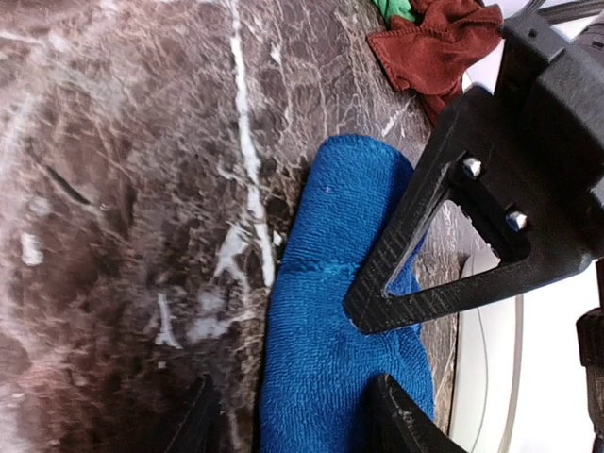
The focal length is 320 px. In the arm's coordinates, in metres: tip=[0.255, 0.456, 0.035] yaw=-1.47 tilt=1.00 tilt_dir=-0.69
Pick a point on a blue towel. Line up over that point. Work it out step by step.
Blue towel: at (322, 363)
Spot straight below the gripper: (294, 391)
Error right in the picture ≈ 0.005 m
Error up in the picture ≈ 0.010 m
Picture right, in the arm's axes = (cos(yaw), sin(yaw)) = (cos(-1.47), sin(-1.47)) = (0.101, -0.995)
Picture up, in the arm's axes = (-sin(yaw), cos(yaw)) = (0.995, 0.101)
Move = error right * picture right + error up * picture up = 0.005 * (0.101, -0.995) + 0.010 * (0.995, 0.101) = (0.010, -0.004) m
Goal = tip + move = (0.255, 0.456) + (0.010, -0.004) = (0.265, 0.452) m
Distance to move = sqrt(0.010^2 + (-0.004)^2) = 0.011 m
Lined up to begin with (within 0.02 m)? 0.011 < 0.02, so yes
